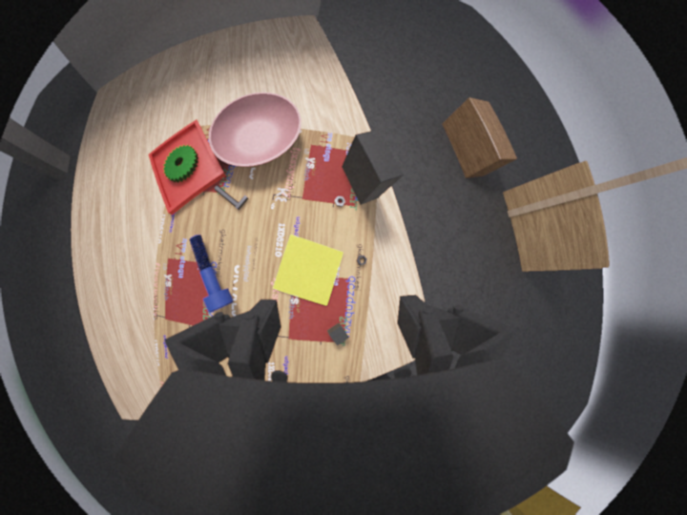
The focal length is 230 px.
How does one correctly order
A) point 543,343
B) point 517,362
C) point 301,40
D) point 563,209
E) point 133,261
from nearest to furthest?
1. point 133,261
2. point 301,40
3. point 563,209
4. point 517,362
5. point 543,343

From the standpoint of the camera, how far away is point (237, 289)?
0.280 metres

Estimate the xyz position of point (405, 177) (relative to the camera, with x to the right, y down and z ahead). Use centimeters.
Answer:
(36.0, -46.6, 122.9)

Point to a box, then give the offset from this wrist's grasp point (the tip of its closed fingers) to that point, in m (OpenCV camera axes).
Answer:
(370, 166), offset (0.033, -0.130, 0.125)

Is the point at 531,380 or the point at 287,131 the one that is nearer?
the point at 287,131

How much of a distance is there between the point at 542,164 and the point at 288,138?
2.719 meters

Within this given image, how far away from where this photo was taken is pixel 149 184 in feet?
0.844

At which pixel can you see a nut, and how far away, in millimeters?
(364, 257), 312 millimeters

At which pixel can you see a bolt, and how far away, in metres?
(209,277), 0.248 metres

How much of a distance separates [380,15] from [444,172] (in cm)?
203.5

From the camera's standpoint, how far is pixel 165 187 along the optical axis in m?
0.261

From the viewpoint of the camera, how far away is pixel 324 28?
122.7cm

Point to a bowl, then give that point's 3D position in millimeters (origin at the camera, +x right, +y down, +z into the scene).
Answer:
(255, 129), at (-137, -199, 293)

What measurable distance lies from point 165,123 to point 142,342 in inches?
14.93

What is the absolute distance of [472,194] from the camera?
4.358ft

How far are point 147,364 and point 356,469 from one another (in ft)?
1.341

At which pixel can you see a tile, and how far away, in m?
[308,270], 0.296 m

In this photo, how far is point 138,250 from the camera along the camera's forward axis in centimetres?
25.0

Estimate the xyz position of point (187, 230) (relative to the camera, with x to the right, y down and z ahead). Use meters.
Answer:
(-0.225, -0.039, 0.269)

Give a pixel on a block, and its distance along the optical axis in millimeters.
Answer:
[338,334], 282 millimeters

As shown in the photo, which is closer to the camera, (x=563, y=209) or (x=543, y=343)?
(x=563, y=209)

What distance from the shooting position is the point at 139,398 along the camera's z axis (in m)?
0.225

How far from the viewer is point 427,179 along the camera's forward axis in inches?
49.60
